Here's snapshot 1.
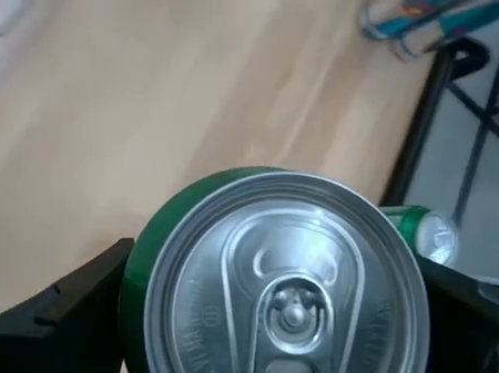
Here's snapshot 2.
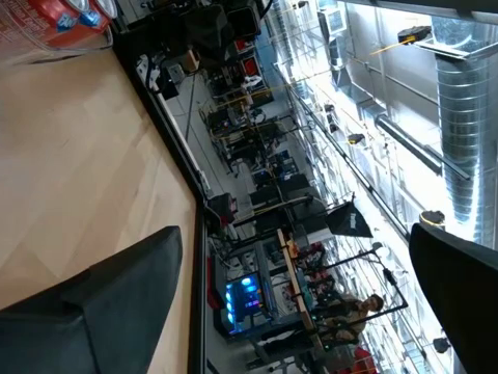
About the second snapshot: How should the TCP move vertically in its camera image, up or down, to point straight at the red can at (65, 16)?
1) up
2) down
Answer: 1
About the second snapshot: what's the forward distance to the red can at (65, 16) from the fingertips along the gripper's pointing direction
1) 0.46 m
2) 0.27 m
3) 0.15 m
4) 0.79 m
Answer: 3
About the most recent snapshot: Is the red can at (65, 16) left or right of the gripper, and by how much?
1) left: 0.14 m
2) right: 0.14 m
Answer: 1
